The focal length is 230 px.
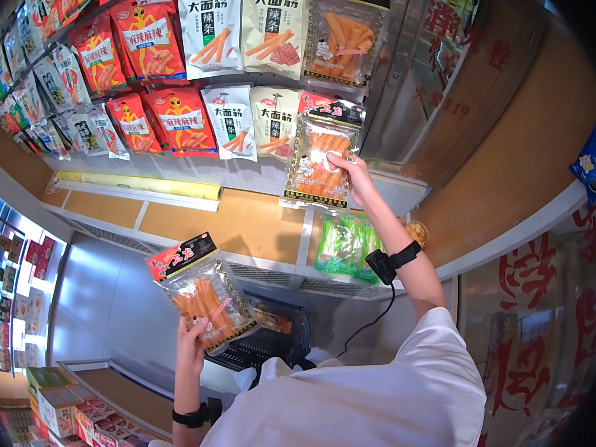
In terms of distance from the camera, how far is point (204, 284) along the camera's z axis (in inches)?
15.08

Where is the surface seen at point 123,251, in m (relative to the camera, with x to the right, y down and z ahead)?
(-1.404, 0.228, 1.455)

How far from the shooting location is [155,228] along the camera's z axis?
0.944 meters

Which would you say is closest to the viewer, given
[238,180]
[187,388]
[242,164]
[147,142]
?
[187,388]

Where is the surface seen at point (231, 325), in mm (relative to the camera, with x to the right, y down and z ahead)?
(-127, 199, 402)

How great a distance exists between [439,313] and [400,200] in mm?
680

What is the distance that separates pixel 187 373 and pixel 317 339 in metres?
1.169

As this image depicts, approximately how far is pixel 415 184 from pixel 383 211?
0.491m

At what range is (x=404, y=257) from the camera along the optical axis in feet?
1.202

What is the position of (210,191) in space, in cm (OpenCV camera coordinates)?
(-39.7, -14.9, 98.4)

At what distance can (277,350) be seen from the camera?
118.7cm

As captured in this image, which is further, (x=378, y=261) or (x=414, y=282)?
(x=378, y=261)

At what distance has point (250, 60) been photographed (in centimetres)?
37.3

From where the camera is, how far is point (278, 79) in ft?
1.549

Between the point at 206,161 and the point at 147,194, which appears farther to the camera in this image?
the point at 147,194

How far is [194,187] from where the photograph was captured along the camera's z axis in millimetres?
981

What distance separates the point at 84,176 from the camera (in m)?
0.971

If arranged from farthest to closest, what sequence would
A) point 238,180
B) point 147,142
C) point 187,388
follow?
point 238,180 > point 147,142 > point 187,388

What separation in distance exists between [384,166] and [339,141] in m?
0.794

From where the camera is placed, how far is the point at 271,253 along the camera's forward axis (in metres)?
0.923

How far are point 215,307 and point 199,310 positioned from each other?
3.1 cm

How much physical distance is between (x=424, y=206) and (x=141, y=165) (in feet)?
4.330

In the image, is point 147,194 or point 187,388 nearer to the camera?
point 187,388
